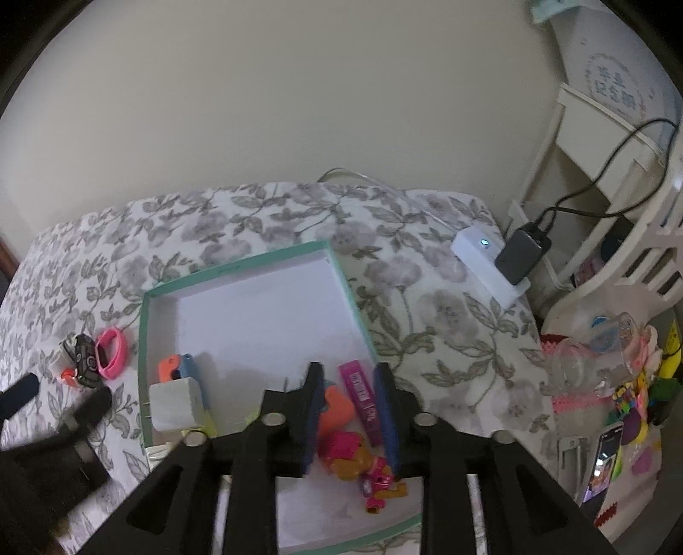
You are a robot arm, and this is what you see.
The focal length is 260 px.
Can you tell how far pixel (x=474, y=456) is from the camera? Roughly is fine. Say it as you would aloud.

Sixty-one millimetres.

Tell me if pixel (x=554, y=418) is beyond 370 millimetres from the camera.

No.

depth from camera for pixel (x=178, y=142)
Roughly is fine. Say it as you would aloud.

Three hundred twenty-nine millimetres.

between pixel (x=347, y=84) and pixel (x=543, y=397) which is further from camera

Pixel (x=347, y=84).

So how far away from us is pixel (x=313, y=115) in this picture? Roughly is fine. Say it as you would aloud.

Three hundred twenty-six millimetres.

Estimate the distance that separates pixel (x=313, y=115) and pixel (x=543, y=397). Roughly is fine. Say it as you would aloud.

Four hundred ninety-four millimetres.

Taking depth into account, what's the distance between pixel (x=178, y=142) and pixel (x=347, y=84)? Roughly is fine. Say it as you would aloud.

Three hundred one millimetres.

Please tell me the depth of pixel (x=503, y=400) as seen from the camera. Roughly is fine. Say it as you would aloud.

Two hundred twenty-six millimetres.

